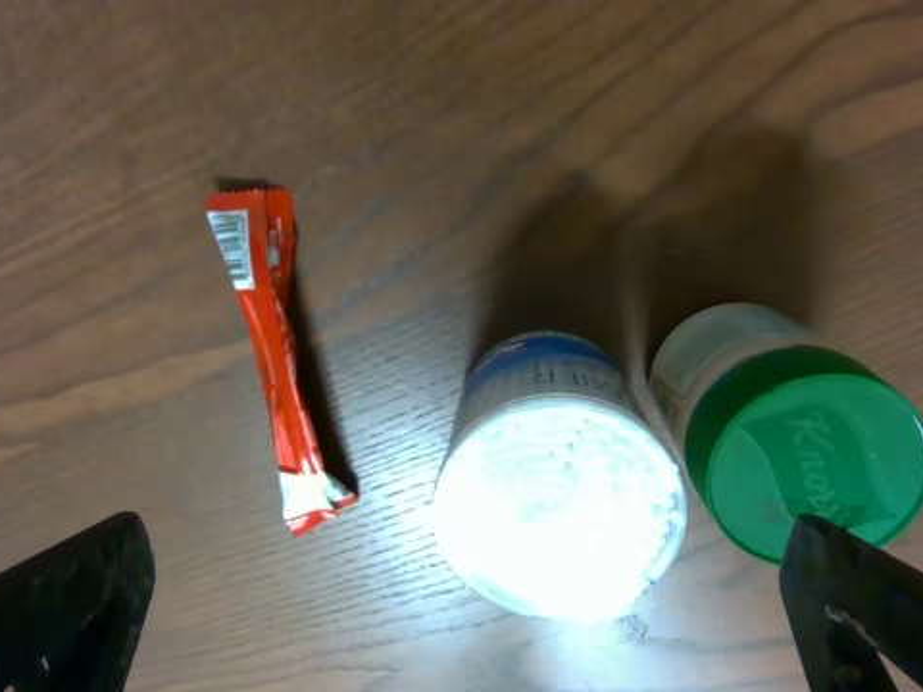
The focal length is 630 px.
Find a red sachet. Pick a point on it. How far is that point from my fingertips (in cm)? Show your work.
Where the fingertips would meet: at (458, 572), depth ≈ 9.5 cm
Red sachet: at (254, 212), depth ≈ 24.9 cm
Ahead = object depth - fingertip depth = 24.9 - 9.5 = 15.4 cm
Right of the fingertips ≈ -8.2 cm
Down from the fingertips ≈ -8.7 cm
Straight-line distance = √(ahead² + right² + down²) = √(15.4² + (-8.2)² + (-8.7)²) = 19.5 cm
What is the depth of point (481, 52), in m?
0.234
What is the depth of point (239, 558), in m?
0.313
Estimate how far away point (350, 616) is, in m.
0.317
